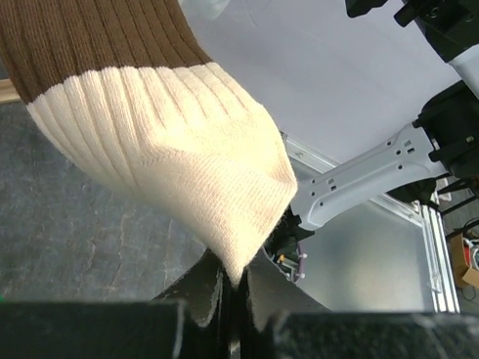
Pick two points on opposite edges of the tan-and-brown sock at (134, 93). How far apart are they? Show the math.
Actual size ≈ 6.0 cm
Endpoints: (57, 146), (201, 49)
Size in pixels = √((201 − 57)² + (146 − 49)²) = 174 px
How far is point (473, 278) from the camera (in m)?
2.20
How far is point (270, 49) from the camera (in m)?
0.71
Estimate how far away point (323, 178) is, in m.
0.52
